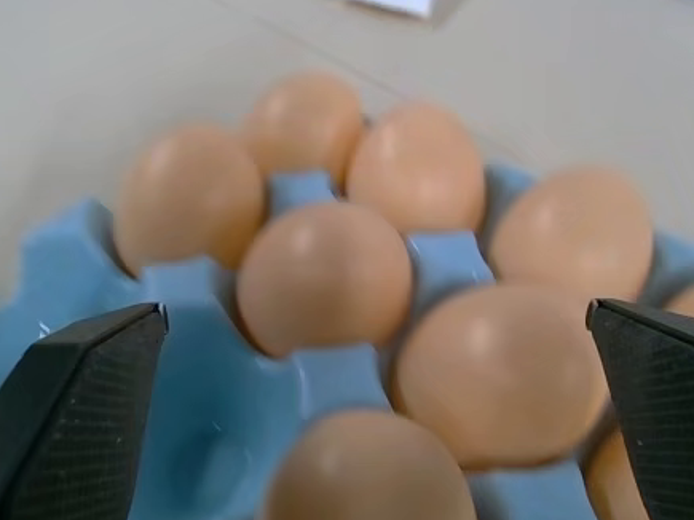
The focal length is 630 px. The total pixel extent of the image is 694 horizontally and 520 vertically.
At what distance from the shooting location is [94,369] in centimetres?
7.3

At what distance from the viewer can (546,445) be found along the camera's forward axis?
0.414 ft

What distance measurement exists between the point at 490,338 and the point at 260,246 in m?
0.064

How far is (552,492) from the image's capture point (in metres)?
0.118

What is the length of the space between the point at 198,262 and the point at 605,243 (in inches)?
4.15

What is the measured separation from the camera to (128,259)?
0.174 meters

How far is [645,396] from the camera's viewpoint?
8.6 centimetres

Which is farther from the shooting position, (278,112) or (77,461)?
(278,112)

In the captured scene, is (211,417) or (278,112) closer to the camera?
(211,417)

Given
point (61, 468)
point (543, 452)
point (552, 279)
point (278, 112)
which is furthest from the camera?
point (278, 112)

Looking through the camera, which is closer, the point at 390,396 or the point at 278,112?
the point at 390,396

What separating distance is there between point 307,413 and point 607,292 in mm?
81

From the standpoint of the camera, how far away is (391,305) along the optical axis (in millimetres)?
149

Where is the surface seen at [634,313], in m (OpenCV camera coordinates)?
(0.041, 0.008, 0.090)

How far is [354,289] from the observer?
0.147m

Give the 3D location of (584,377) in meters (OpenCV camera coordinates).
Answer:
(0.050, 0.024, 0.130)

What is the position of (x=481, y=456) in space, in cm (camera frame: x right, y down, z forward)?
(2.8, 4.1, 12.8)

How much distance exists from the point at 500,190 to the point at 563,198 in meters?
0.025

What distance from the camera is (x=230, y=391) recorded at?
0.148m

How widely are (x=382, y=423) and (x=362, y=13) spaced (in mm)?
296

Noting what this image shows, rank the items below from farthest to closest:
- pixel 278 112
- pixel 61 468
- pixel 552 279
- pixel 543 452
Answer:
pixel 278 112 → pixel 552 279 → pixel 543 452 → pixel 61 468

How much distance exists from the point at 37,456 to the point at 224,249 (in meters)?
0.112

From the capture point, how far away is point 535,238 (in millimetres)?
168
